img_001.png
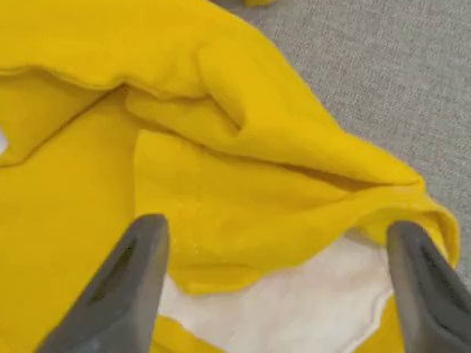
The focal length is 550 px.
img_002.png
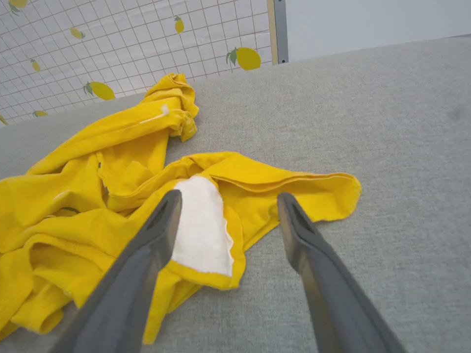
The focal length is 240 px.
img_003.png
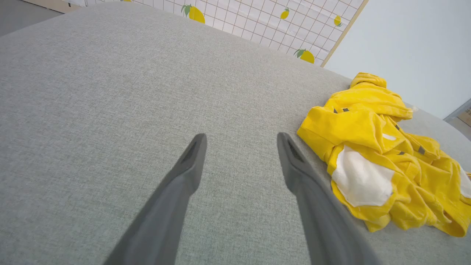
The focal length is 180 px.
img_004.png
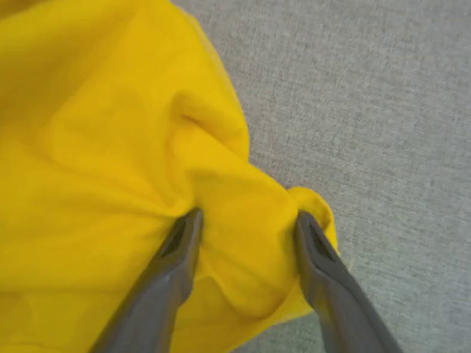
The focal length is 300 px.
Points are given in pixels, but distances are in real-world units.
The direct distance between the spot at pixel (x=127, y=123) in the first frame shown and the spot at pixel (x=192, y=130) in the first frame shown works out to 3.1 cm.
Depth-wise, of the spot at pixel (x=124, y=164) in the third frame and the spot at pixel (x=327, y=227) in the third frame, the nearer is the spot at pixel (x=327, y=227) in the third frame.
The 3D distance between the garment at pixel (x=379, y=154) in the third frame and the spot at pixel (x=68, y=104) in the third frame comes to 31.5 cm.
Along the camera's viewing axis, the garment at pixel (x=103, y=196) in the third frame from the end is 19.2 cm out.
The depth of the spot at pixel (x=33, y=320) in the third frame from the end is 13.5 cm.
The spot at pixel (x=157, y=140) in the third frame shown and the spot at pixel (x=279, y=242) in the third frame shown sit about 14.0 cm from each other.
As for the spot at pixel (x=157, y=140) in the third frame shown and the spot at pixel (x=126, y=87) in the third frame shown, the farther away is the spot at pixel (x=126, y=87) in the third frame shown.
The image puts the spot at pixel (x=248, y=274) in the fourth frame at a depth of 9.6 cm.
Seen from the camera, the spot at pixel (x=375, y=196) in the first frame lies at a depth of 13.7 cm.
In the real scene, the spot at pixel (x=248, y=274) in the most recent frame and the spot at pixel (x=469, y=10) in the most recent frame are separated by 13.1 cm, point to point.
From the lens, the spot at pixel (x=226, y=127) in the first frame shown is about 14.5 cm away.
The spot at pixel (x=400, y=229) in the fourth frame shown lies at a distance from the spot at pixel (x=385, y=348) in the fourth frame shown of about 4.9 cm.
